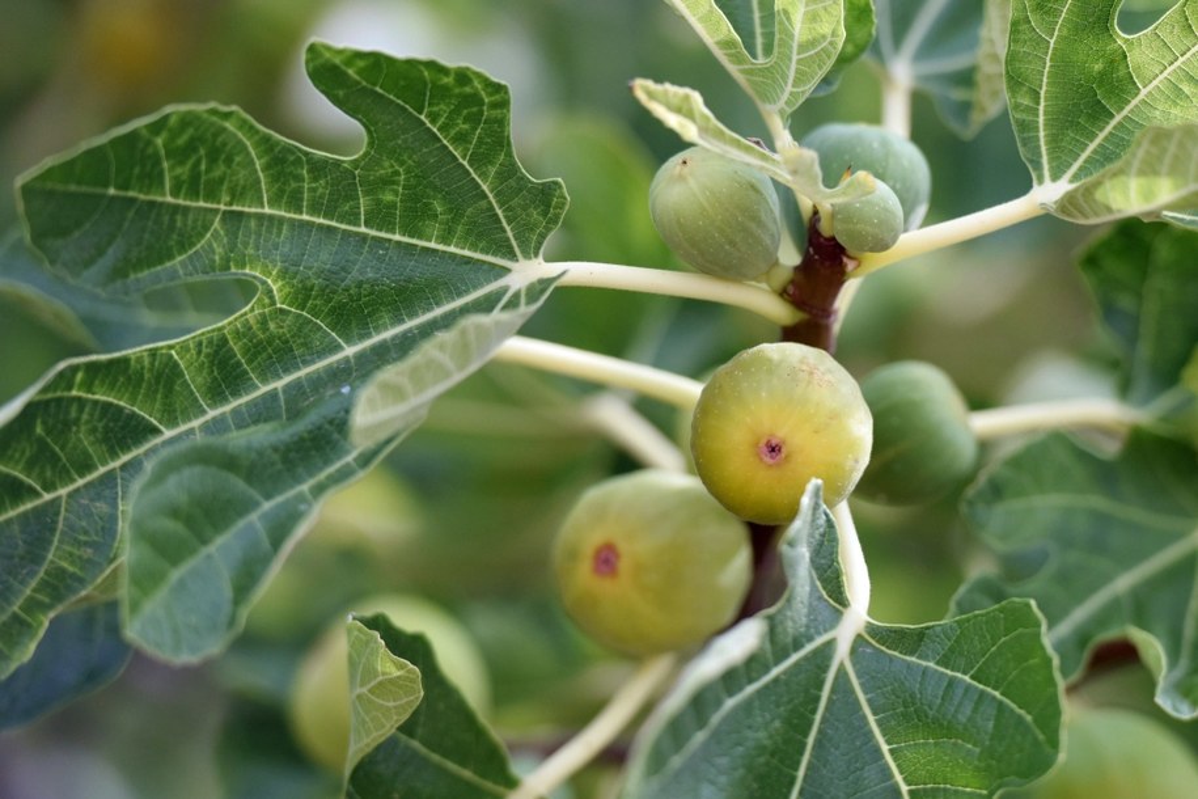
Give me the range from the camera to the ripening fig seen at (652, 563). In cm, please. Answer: 39.9 centimetres.
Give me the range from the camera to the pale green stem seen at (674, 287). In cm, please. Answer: 37.3 centimetres.
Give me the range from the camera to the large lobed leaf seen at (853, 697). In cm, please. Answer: 36.4 centimetres.
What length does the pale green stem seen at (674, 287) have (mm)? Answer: 47 millimetres.
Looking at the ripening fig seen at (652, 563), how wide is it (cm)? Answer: 3.9 centimetres.
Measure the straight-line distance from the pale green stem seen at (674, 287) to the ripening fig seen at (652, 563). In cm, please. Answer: 5.8 centimetres.
